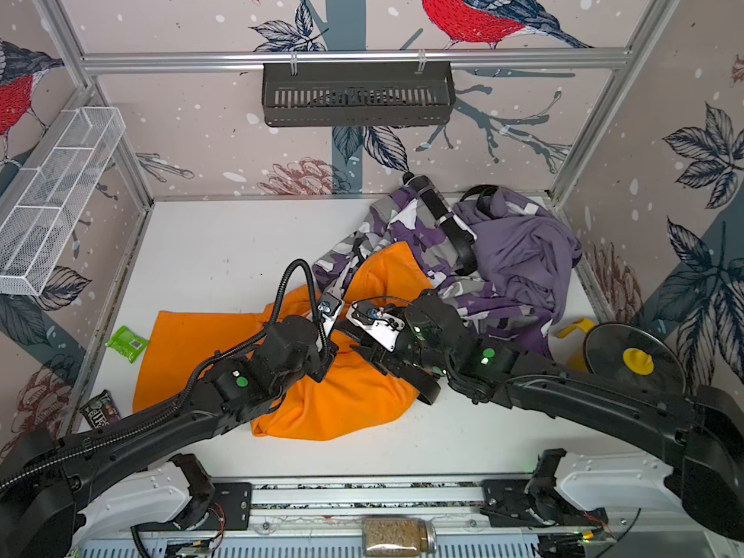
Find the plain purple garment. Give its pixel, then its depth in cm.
(527, 257), 101.3 cm
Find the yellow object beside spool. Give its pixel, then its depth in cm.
(585, 325), 84.9 cm
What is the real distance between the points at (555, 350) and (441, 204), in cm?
40.3
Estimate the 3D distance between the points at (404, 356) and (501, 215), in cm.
59.6
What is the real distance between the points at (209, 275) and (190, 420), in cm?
58.8
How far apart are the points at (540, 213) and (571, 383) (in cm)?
72.3
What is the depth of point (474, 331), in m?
0.960
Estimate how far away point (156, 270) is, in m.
1.076
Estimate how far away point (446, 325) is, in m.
0.573
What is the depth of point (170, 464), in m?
0.644
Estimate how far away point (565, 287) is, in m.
0.958
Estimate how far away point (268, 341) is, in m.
0.594
